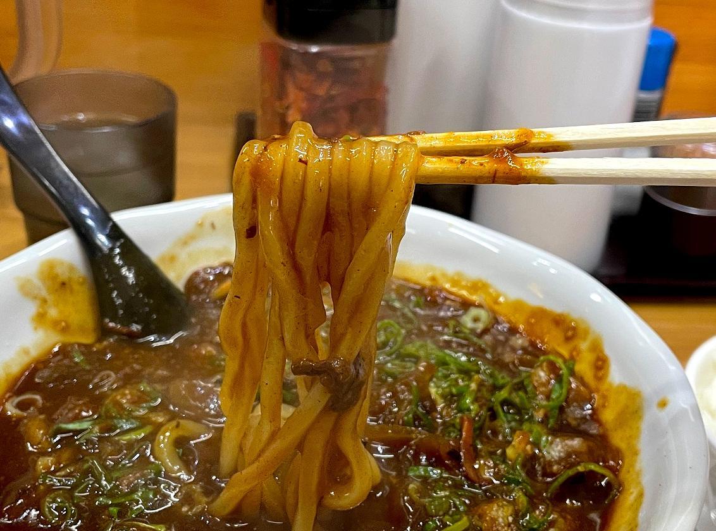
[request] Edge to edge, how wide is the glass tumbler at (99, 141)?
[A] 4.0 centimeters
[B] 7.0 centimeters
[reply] B
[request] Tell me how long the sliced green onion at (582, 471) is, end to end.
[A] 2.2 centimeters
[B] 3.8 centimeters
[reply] A
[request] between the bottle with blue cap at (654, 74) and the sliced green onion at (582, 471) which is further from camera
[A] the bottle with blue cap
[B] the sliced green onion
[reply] A
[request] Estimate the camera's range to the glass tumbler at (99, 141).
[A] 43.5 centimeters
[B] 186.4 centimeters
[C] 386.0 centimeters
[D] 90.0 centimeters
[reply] A
